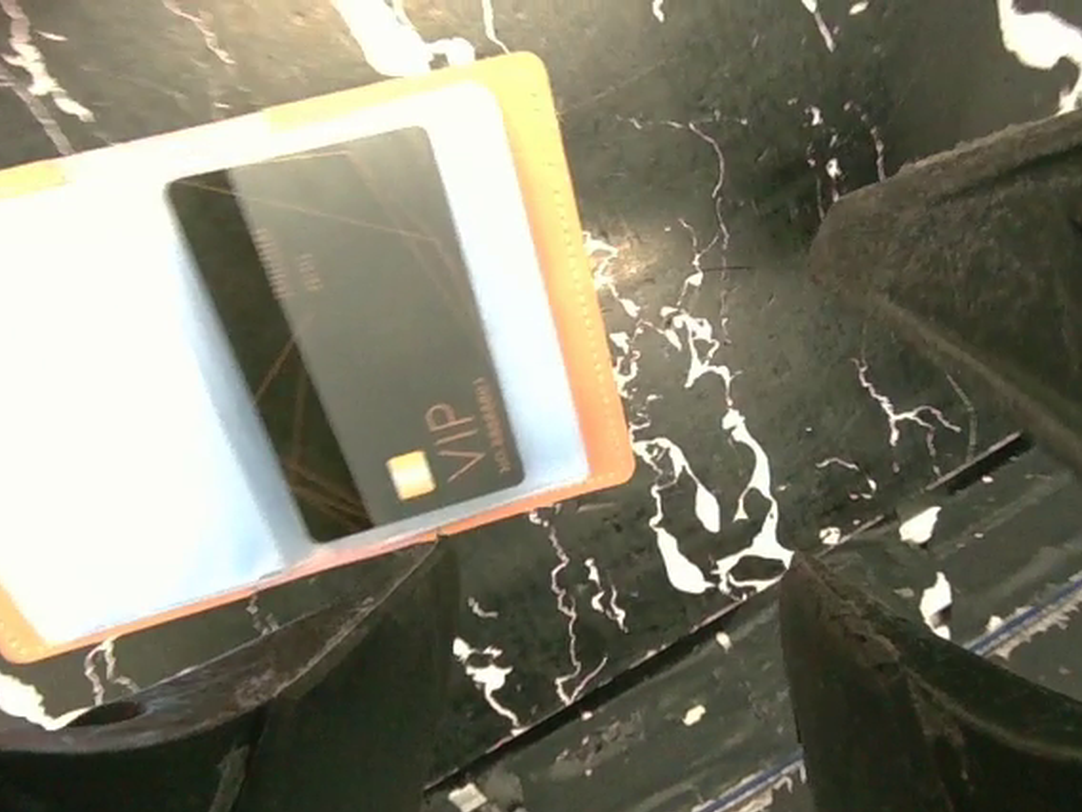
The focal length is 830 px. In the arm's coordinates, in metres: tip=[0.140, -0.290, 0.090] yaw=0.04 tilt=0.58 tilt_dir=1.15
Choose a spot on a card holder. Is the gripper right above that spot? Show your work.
Card holder: pixel (71, 424)
Spot straight below the gripper: (542, 447)
Offset right in the image ≈ -0.104 m
Offset up in the image ≈ 0.014 m
Image right, in the arm's axes = (cos(yaw), sin(yaw)) = (cos(0.04), sin(0.04)) = (0.999, 0.040)
Image up, in the arm's axes = (-sin(yaw), cos(yaw)) = (-0.040, 0.999)
Move = offset right * image right + offset up * image up = -0.104 * (0.999, 0.040) + 0.014 * (-0.040, 0.999) = (-0.104, 0.010) m
New position = tip + move = (0.140, -0.290) + (-0.104, 0.010) = (0.036, -0.280) m
Distance to move = sqrt((-0.104)^2 + 0.010^2) = 0.104 m
Lined up (within 0.02 m)? 0.104 >= 0.02, so no
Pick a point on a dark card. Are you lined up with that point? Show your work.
Dark card: pixel (322, 239)
Spot straight below the gripper: (542, 447)
Offset right in the image ≈ -0.046 m
Offset up in the image ≈ 0.052 m
Image right, in the arm's axes = (cos(yaw), sin(yaw)) = (cos(0.04), sin(0.04)) = (0.999, 0.040)
Image up, in the arm's axes = (-sin(yaw), cos(yaw)) = (-0.040, 0.999)
Move = offset right * image right + offset up * image up = -0.046 * (0.999, 0.040) + 0.052 * (-0.040, 0.999) = (-0.048, 0.050) m
New position = tip + move = (0.140, -0.290) + (-0.048, 0.050) = (0.092, -0.240) m
Distance to move = sqrt((-0.048)^2 + 0.050^2) = 0.069 m
Lined up (within 0.02 m)? 0.069 >= 0.02, so no
